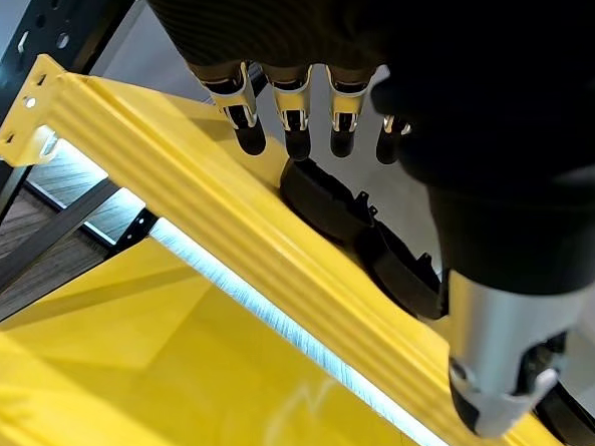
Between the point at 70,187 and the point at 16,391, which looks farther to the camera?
the point at 70,187

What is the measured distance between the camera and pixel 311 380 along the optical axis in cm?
71.4

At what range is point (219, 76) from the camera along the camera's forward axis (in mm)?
117

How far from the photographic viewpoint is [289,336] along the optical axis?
76.8 cm

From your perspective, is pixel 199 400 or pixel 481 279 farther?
pixel 199 400

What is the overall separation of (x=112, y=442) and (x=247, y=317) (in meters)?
0.380

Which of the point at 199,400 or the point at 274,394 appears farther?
the point at 274,394

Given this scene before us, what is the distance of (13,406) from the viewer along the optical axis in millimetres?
340

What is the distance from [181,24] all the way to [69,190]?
1.012m

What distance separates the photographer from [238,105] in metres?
0.143

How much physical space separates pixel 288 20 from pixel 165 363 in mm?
553

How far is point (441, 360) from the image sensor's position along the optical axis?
259mm

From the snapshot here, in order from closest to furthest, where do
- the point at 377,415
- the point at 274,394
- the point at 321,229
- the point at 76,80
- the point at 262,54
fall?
the point at 262,54 < the point at 76,80 < the point at 321,229 < the point at 274,394 < the point at 377,415

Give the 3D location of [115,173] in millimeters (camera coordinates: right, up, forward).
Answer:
(-121, 33, 216)

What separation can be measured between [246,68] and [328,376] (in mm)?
794

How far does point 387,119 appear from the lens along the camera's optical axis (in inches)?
6.25

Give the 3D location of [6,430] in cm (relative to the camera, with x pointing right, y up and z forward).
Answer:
(-30.0, -21.5, 32.0)

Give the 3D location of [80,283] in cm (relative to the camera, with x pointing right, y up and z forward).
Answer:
(-34.9, -9.8, 51.7)

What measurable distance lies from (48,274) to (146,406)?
444 millimetres

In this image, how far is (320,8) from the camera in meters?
0.063

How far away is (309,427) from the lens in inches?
23.52

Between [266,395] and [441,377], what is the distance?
0.453 m

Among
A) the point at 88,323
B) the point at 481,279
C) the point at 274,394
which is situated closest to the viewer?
the point at 481,279
